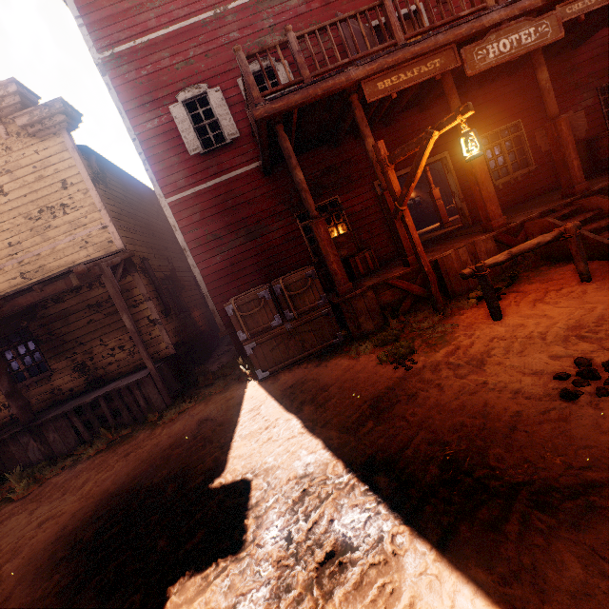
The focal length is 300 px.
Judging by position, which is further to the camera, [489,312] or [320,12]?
[320,12]

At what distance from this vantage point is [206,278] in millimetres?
8875

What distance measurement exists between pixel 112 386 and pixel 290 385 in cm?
469

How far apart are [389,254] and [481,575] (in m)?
8.33

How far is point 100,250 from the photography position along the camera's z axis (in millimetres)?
8438

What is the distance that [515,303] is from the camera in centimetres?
500

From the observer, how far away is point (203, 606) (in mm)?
2168

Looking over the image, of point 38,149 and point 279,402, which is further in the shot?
point 38,149

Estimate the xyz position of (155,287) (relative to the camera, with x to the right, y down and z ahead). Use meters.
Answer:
(-4.47, -0.50, 9.15)

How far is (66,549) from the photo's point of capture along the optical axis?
11.5ft

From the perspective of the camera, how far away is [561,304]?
4.28 m

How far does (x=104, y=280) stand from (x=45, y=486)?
414 cm

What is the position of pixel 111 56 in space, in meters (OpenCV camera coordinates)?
(-5.12, -6.58, 8.09)

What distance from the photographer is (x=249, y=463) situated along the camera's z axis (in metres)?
3.67

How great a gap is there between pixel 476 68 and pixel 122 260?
880cm

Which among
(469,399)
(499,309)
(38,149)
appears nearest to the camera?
(469,399)

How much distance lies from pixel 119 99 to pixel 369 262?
315 inches

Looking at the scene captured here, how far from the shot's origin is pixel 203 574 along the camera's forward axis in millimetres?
2438

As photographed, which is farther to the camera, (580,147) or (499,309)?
(580,147)

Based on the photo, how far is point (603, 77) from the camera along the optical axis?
927cm

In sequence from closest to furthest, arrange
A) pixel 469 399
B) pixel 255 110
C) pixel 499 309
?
pixel 469 399 < pixel 499 309 < pixel 255 110

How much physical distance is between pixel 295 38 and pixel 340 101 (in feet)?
4.84

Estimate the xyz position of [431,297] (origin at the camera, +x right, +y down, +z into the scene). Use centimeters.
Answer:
(240, -13, 575)
